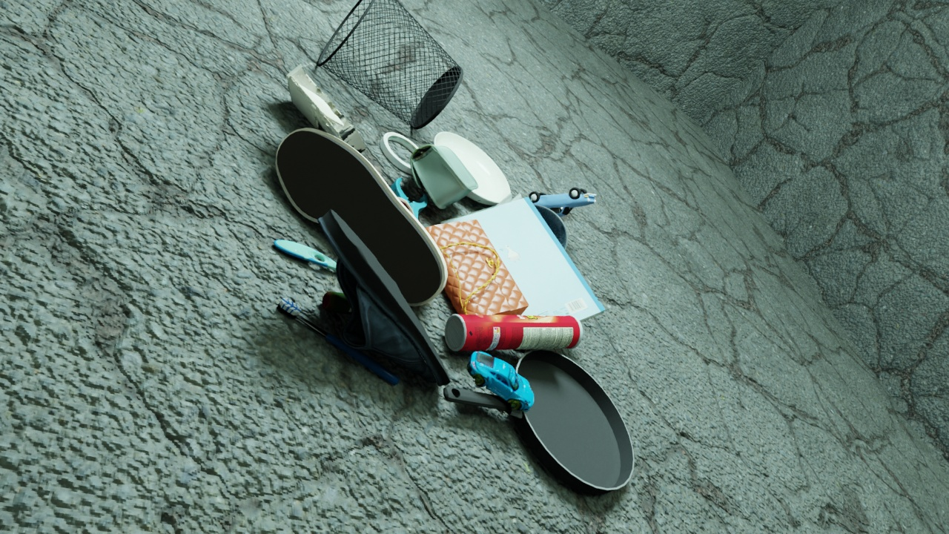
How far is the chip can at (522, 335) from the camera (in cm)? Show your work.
Edges: (444, 333), (582, 333)
Actual size across the view ~ 19.8 cm
Size in the image = 582 - 444 = 138 px
Focal length ~ 680 px
Depth = focal length * actual size / size in the image = 680 * 19.8 / 138 = 97.6 cm
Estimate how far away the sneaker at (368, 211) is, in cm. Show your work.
Edges: (279, 144), (446, 281)
Actual size across the view ~ 30.0 cm
Size in the image = sqrt((446 - 279)**2 + (281 - 144)**2) = 216 px
Depth = focal length * actual size / size in the image = 680 * 30.0 / 216 = 94.4 cm
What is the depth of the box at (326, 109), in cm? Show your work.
Edges: (292, 69), (362, 153)
Actual size across the view ~ 16.1 cm
Size in the image = sqrt((362 - 292)**2 + (153 - 69)**2) = 109 px
Depth = focal length * actual size / size in the image = 680 * 16.1 / 109 = 100.4 cm
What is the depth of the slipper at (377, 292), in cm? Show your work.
Edges: (330, 210), (439, 386)
Actual size across the view ~ 24.2 cm
Size in the image = sqrt((439 - 330)**2 + (386 - 210)**2) = 207 px
Depth = focal length * actual size / size in the image = 680 * 24.2 / 207 = 79.5 cm
